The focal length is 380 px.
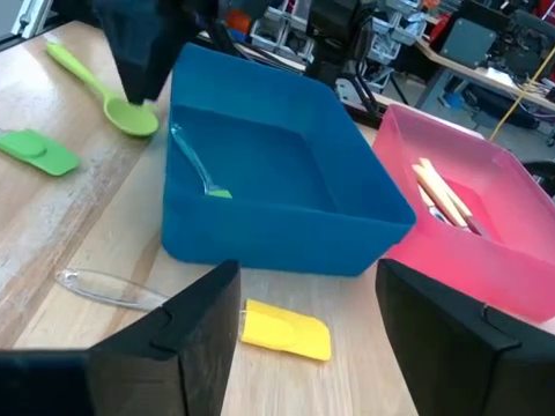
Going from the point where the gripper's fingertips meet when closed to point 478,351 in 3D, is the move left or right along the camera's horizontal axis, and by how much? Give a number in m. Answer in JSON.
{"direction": "right", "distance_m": 0.024}

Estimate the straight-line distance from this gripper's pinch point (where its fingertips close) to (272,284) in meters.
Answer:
0.169

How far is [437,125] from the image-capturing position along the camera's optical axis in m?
0.517

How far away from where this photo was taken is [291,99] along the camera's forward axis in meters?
0.452

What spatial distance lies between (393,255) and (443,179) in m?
0.241

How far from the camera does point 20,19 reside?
0.425m

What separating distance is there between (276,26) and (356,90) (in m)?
1.627

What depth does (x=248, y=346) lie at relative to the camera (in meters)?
0.229

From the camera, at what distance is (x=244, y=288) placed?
0.262m

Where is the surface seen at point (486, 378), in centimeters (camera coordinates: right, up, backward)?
(3.4, -2.8, -6.1)

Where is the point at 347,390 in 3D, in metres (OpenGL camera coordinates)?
(0.043, -0.111, -0.229)

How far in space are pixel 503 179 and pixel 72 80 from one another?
0.535 m

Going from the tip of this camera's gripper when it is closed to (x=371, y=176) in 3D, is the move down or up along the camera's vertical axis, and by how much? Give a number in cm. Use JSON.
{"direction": "up", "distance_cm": 4.8}

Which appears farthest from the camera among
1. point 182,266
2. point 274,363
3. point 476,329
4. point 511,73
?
point 511,73

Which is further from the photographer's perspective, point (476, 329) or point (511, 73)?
point (511, 73)

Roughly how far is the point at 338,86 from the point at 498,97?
253.8 cm

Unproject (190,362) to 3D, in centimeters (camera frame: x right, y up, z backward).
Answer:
(-1.4, -2.6, -6.2)

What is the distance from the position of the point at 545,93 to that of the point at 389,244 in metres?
2.270

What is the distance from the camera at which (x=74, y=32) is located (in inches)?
18.80

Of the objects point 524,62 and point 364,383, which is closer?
point 364,383

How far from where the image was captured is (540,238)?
408 mm

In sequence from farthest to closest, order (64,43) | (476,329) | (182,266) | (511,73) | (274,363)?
(511,73) > (64,43) > (182,266) > (274,363) > (476,329)

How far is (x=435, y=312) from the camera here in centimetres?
7.6

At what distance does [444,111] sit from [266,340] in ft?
10.154

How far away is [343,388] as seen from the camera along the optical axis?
0.229 m

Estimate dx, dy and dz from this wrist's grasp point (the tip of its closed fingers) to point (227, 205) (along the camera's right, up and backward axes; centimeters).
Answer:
(-3.9, 2.1, -11.6)

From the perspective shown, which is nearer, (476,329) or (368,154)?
(476,329)
